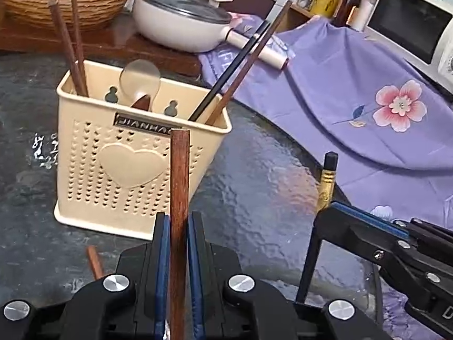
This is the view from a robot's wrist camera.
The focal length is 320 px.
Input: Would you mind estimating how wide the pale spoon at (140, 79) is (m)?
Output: It measures about 0.035 m.
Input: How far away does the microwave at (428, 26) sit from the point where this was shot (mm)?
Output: Depth: 737 mm.
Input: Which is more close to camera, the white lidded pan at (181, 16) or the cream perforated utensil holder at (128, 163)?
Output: It's the cream perforated utensil holder.
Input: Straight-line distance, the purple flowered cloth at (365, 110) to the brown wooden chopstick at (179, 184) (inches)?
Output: Roughly 34.9 in in a straight line.
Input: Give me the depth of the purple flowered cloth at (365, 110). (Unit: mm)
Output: Approximately 818 mm.
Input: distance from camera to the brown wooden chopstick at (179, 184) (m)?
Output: Approximately 0.117 m.
